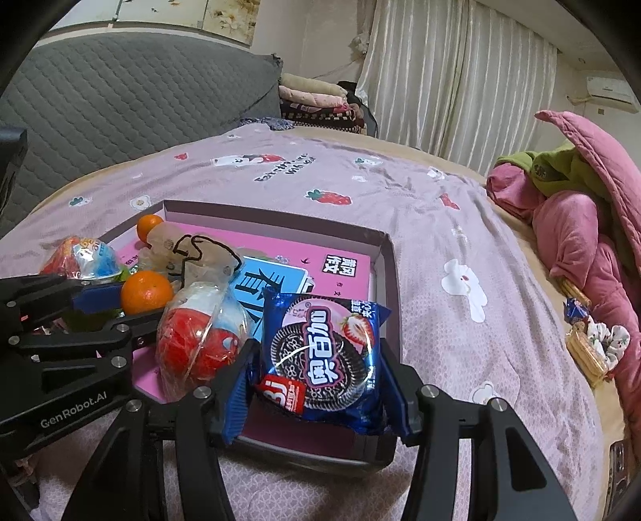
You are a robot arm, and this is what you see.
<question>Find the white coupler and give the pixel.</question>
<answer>The camera can't see the white coupler from here.</answer>
